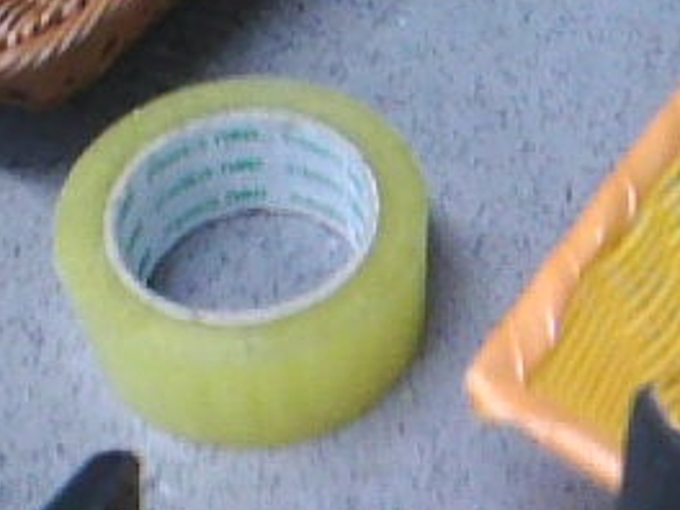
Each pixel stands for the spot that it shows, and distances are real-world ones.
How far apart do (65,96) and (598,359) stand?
0.231 m

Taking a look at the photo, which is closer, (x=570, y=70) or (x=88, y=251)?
(x=88, y=251)

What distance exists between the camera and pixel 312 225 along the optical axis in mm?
434

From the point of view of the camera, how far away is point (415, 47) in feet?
1.584

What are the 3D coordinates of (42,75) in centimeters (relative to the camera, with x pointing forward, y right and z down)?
(42.8, -10.0, -6.1)

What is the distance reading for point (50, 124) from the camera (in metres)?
0.466

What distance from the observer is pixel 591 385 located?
32.4cm

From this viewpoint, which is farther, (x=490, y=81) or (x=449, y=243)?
(x=490, y=81)

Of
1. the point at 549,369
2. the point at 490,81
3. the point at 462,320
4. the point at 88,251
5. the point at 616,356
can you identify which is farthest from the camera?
the point at 490,81

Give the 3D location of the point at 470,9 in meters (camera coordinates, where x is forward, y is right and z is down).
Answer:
(0.494, 0.051, -0.097)

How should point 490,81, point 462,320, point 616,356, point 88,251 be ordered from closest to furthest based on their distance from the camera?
1. point 616,356
2. point 88,251
3. point 462,320
4. point 490,81

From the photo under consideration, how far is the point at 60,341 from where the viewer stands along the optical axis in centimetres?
41.0

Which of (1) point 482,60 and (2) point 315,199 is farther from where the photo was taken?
(1) point 482,60

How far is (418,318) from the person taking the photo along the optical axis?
38.5 cm

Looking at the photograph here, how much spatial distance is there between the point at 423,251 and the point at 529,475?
7.2cm

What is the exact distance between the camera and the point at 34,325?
0.413 metres

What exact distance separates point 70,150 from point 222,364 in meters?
0.146

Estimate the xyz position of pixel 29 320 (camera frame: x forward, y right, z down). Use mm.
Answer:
(415, -100, 21)

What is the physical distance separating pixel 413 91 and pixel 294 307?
14.3 cm

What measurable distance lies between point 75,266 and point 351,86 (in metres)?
0.148

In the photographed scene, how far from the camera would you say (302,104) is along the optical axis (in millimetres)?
402

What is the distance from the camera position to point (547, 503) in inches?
14.44

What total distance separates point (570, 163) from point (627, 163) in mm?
97
